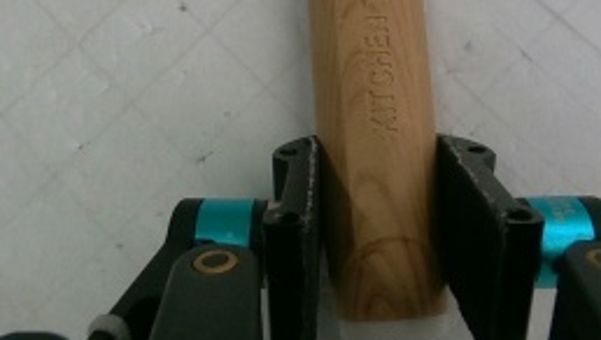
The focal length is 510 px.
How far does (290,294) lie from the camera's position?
69 mm

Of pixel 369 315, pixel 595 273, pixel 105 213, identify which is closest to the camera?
pixel 595 273

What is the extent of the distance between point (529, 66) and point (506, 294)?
0.192ft

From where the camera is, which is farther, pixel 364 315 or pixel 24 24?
pixel 24 24

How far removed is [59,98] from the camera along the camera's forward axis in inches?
4.47

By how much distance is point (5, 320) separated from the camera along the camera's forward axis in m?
0.109

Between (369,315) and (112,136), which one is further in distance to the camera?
(112,136)

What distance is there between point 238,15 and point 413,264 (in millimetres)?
66

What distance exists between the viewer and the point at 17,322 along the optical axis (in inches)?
4.28

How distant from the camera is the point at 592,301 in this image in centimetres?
5.9

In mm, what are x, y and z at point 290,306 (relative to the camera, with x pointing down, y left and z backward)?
(19, 1, -70)

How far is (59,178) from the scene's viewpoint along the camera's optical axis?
0.365 feet

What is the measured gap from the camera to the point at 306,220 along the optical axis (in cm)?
6.9

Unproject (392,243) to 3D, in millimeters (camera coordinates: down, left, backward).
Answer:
(12, -15, -84)

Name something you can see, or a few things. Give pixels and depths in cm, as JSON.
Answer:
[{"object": "pale wooden handle", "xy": [373, 91], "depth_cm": 8.6}]

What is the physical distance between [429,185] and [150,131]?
61 millimetres

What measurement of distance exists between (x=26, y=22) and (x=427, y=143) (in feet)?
0.309

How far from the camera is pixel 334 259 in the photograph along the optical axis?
87 mm
